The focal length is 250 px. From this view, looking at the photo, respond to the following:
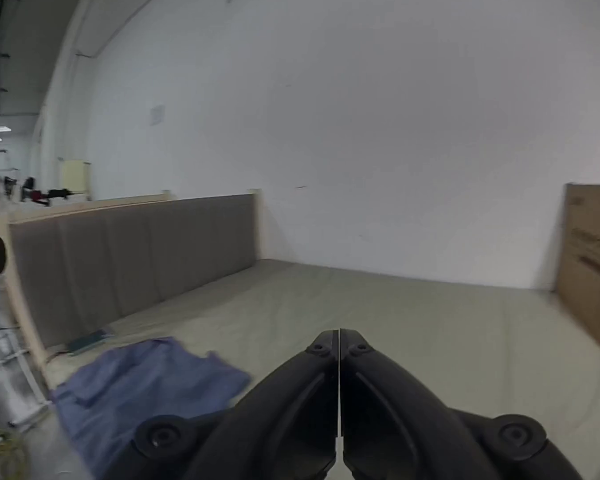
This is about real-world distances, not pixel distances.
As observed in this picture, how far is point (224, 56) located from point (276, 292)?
1.501 metres

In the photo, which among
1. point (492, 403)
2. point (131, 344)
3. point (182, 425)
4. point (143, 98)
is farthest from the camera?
point (143, 98)

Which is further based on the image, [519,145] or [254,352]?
[519,145]

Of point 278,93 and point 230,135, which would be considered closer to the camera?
point 278,93

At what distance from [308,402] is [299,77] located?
137.6 centimetres

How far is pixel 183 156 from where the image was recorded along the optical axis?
1619mm

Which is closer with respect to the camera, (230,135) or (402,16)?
(402,16)

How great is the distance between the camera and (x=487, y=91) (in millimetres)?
728

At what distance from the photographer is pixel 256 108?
1277 millimetres

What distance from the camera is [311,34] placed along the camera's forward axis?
1043 mm

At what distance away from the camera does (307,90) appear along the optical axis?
1118 millimetres

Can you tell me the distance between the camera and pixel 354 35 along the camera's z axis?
0.945m

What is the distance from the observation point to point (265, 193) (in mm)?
1342

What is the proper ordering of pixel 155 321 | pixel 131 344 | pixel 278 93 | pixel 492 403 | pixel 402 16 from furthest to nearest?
pixel 278 93 > pixel 402 16 > pixel 155 321 > pixel 131 344 > pixel 492 403

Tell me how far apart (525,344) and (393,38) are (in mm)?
1327

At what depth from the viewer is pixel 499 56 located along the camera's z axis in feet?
2.128

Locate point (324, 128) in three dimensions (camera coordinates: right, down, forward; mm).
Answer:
(106, -530, 1118)

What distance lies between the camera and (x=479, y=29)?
2.139 feet

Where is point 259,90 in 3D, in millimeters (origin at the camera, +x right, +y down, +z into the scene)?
(-254, -830, 1248)

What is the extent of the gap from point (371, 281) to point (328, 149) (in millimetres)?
640

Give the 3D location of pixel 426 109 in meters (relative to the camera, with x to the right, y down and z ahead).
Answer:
(0.523, -0.560, 0.881)

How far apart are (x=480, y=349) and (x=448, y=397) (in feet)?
0.710

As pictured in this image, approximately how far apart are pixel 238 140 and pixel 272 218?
0.507 m
